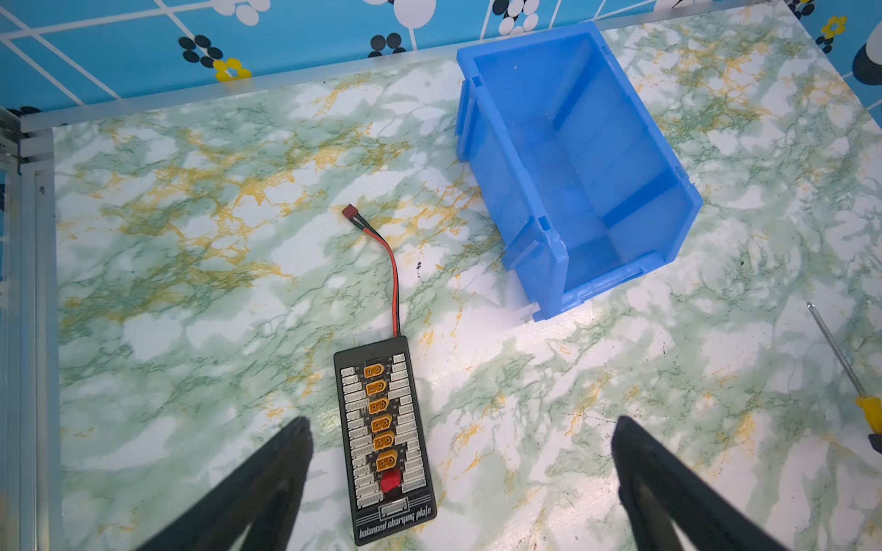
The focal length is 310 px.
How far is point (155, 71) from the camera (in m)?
0.35
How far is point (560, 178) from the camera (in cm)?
38.6
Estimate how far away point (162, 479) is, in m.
0.26
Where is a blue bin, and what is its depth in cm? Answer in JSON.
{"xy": [592, 199], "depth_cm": 38.0}
